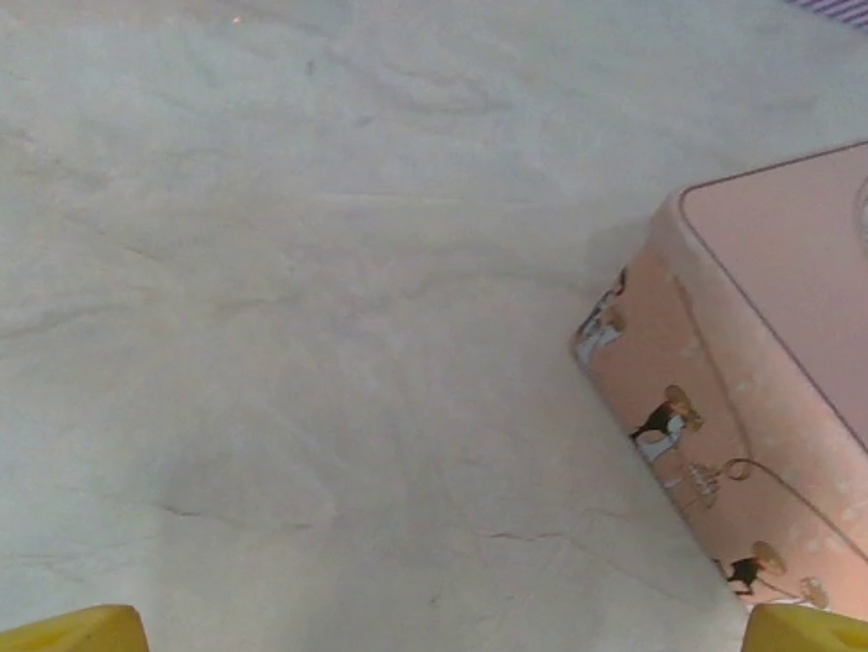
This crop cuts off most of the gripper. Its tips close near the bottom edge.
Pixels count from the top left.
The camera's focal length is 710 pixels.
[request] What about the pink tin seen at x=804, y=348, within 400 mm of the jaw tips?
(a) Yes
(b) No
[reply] (a) Yes
